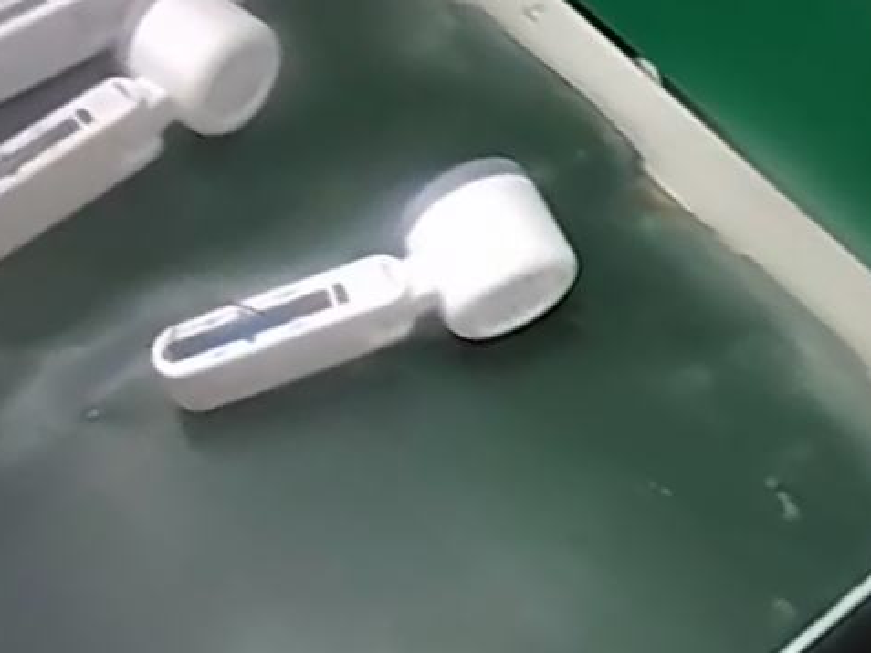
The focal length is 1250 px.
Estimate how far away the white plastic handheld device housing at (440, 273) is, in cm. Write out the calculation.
Opposite edges: (187, 411), (552, 208)
Physical size ~ 16.7 cm
Size in pixels = sqrt((552 - 187)**2 + (411 - 208)**2) = 418 px
Depth = focal length * physical size / size in pixels = 1250 * 16.7 / 418 = 49.9 cm
